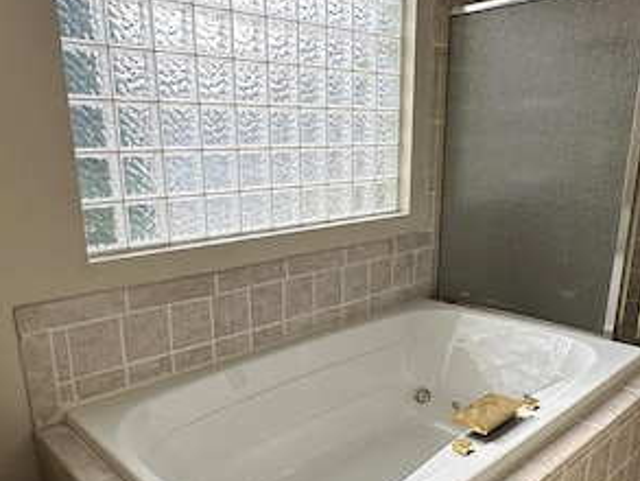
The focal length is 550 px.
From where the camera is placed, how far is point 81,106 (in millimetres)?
1532

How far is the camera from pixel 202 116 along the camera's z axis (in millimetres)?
1781

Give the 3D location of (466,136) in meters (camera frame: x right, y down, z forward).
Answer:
(0.62, -0.43, 2.47)

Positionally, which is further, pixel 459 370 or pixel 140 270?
pixel 459 370

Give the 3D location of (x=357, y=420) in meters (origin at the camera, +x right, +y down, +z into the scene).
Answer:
(0.14, 0.70, 2.04)

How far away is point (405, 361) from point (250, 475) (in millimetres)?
861

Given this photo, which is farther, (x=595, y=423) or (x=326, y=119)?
(x=326, y=119)

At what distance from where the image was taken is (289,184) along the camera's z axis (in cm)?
206

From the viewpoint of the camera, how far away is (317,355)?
2000mm

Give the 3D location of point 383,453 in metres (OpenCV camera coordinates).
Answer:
(0.23, 0.79, 1.95)

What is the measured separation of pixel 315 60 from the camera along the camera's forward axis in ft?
6.88

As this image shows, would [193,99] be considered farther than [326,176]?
No

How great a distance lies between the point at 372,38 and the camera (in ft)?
7.54

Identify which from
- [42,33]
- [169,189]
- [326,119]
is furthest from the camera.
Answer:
[326,119]

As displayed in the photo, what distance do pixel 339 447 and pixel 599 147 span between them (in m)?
1.43

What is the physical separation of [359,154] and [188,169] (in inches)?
31.5

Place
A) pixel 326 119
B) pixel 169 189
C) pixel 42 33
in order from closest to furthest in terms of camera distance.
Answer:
pixel 42 33
pixel 169 189
pixel 326 119

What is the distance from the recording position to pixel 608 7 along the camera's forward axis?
2011 millimetres

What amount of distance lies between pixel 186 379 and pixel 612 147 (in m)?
1.67

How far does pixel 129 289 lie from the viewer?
1602 millimetres

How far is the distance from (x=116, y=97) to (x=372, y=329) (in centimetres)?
125

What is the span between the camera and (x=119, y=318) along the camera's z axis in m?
1.58

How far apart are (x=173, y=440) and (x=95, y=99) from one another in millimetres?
997
